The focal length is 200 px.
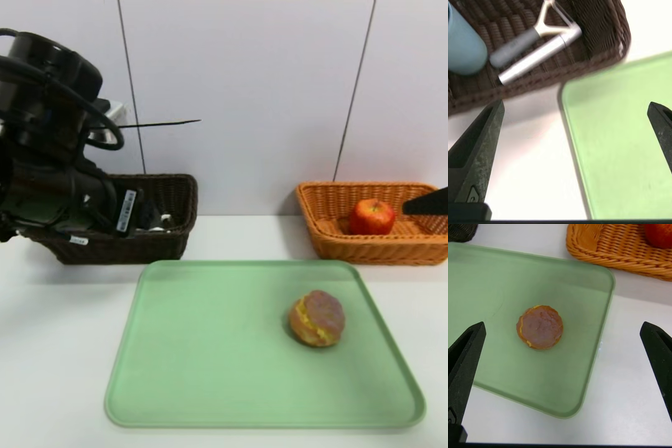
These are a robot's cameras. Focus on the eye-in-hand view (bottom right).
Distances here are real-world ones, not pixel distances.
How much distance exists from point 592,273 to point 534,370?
0.670ft

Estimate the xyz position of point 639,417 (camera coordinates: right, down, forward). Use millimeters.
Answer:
(123, 126, 320)

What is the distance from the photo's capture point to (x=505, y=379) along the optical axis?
0.36 m

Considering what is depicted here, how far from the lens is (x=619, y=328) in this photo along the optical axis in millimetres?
351

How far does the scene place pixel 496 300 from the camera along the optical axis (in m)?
0.39

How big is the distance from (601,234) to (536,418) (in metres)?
0.34

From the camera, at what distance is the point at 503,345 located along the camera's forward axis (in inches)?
14.69

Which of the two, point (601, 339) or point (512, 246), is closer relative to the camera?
point (601, 339)

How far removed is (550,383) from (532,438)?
95 mm

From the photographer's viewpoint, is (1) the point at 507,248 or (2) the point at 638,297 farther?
(1) the point at 507,248

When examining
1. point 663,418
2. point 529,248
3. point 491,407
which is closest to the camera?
point 663,418

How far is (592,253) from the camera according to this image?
287 mm

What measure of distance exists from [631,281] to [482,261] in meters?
0.30

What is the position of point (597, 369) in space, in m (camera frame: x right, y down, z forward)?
(0.062, 0.056, 0.343)

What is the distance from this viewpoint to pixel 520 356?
36.4cm

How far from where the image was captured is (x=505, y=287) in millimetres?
396

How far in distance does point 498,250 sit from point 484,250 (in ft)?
0.12

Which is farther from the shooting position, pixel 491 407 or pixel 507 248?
pixel 507 248

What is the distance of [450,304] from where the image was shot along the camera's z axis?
408 mm

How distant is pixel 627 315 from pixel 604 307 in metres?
0.04

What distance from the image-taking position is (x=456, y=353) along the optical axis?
0.09m

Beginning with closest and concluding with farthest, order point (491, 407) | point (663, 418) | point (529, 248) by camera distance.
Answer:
point (663, 418) < point (491, 407) < point (529, 248)

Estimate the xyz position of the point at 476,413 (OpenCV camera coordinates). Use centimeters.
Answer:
(-15.3, 14.1, 35.7)
